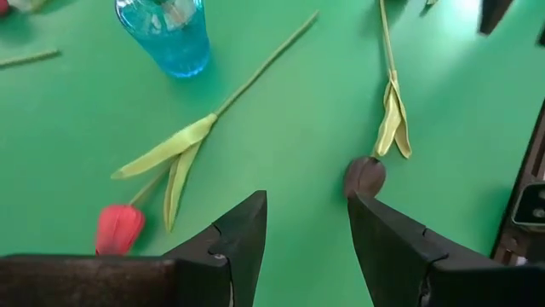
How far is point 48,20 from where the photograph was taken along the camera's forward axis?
30.4 cm

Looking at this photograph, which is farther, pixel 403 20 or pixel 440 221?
pixel 403 20

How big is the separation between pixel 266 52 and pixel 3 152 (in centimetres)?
28.0

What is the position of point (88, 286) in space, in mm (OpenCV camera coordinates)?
(-24, 17, 36)

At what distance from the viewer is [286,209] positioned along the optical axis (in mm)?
262

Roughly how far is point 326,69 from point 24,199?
32.3 centimetres

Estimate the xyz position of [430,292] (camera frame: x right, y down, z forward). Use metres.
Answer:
(0.028, 0.025, 0.050)

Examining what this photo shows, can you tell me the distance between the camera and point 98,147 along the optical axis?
0.270m

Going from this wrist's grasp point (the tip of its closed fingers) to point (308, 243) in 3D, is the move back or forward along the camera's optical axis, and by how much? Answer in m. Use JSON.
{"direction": "forward", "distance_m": 0.146}

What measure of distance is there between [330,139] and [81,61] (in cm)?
27.7

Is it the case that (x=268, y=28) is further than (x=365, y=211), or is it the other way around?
(x=268, y=28)

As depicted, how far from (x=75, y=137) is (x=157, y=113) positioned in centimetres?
8.3

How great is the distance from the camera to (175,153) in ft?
0.826

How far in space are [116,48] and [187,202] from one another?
18.9 centimetres

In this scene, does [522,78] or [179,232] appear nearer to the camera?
[179,232]

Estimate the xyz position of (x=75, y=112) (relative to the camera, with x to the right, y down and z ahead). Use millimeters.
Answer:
(-203, -45, 278)

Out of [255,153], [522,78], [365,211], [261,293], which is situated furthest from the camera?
[522,78]

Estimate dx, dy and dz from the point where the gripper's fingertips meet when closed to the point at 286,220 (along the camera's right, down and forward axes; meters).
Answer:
(0.001, 0.041, 0.150)

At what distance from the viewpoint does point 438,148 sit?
0.282 metres

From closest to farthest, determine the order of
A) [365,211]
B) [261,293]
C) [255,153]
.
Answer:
1. [365,211]
2. [261,293]
3. [255,153]

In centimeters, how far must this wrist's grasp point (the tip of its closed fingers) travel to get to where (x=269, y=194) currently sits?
15.7

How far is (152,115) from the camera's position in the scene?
0.919 feet

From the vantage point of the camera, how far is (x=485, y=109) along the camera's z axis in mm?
295

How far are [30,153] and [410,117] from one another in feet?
1.258

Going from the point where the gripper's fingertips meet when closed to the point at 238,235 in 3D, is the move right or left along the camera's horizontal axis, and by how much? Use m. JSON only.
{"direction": "left", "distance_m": 0.019}

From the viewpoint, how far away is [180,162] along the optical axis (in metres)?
0.262

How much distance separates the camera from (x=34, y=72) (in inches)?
11.31
